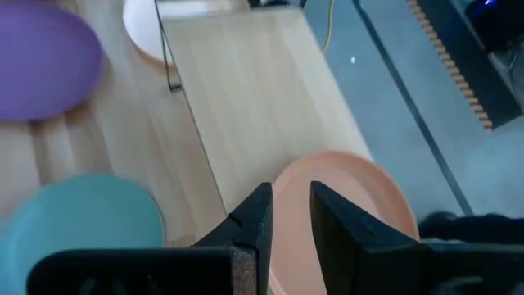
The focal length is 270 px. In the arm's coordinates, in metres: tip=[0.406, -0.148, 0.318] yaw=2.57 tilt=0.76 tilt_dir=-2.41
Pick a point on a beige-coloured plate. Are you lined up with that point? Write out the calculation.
Beige-coloured plate: pixel (350, 174)
Going straight down, the gripper lands at: (220, 235)
Offset right in the image ≈ 0.137 m
Offset up in the image ≈ 0.063 m
Image right, in the arm's axes = (cos(yaw), sin(yaw)) = (cos(2.57), sin(2.57)) = (-0.841, 0.541)
Image up, in the arm's axes = (-sin(yaw), cos(yaw)) = (-0.541, -0.841)
Move = offset right * image right + offset up * image up = 0.137 * (-0.841, 0.541) + 0.063 * (-0.541, -0.841) = (-0.149, 0.021) m
New position = tip + move = (0.406, -0.148) + (-0.149, 0.021) = (0.257, -0.127) m
Distance to move = sqrt((-0.149)^2 + 0.021^2) = 0.150 m
Lined up (within 0.02 m)? 0.150 >= 0.02, so no
